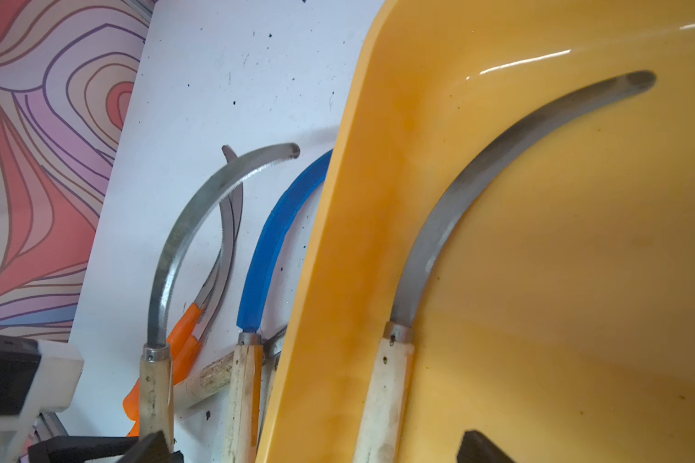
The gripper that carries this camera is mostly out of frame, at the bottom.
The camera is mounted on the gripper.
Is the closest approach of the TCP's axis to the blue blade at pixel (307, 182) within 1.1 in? No
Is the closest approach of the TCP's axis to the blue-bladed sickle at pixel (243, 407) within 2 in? No
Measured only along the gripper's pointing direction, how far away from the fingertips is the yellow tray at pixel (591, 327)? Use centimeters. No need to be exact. 5 cm
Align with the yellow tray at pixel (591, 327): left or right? Right
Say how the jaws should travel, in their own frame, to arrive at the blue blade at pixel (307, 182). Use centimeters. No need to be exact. 1 cm to the left / 4 cm up / 19 cm forward
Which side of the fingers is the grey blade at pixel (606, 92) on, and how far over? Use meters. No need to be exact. 0.14 m to the right
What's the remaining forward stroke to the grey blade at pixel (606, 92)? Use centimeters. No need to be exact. 10 cm
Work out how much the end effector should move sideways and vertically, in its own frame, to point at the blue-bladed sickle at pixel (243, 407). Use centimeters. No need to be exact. 5 cm to the left / 9 cm down
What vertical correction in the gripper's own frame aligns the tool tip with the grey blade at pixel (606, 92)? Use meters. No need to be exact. 0.10 m up
